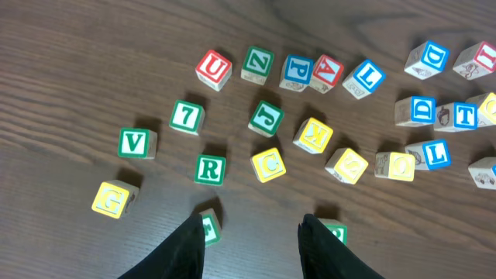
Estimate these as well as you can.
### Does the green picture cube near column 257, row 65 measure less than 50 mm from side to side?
yep

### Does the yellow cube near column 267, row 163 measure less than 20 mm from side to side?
nope

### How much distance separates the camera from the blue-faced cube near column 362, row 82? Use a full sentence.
The blue-faced cube near column 362, row 82 appears at a camera distance of 287 mm.

